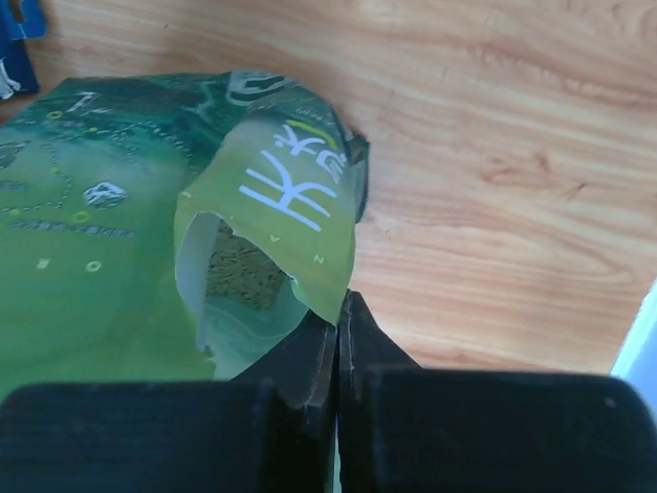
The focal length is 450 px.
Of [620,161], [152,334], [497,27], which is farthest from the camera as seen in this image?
[620,161]

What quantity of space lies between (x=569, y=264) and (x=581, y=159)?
89mm

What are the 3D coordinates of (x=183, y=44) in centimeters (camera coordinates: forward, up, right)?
(30.4, 13.6, -9.8)

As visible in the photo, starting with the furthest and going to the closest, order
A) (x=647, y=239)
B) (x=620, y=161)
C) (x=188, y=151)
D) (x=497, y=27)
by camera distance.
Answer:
(x=647, y=239)
(x=620, y=161)
(x=497, y=27)
(x=188, y=151)

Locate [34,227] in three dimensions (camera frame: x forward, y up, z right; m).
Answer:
(0.148, 0.006, -0.096)

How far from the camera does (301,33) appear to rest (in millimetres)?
304

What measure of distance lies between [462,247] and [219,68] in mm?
229

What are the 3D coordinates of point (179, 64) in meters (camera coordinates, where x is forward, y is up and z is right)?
(0.308, 0.125, -0.102)

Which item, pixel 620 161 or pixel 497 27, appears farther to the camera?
pixel 620 161

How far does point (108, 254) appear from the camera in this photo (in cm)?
14.8

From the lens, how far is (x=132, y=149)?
0.182 m

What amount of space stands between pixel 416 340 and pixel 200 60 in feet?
0.924

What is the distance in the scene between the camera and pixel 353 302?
125mm

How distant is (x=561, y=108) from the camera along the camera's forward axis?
329 millimetres

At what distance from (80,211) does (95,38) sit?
204 mm

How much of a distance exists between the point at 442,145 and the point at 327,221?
0.755 ft

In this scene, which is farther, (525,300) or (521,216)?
(525,300)

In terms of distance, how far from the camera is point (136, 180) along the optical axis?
0.562ft

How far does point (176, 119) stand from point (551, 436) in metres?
0.202

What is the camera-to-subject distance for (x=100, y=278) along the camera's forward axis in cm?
14.2

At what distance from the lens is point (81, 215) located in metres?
0.155

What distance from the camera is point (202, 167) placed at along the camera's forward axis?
0.606ft

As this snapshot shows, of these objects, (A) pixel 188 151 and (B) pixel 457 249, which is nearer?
(A) pixel 188 151
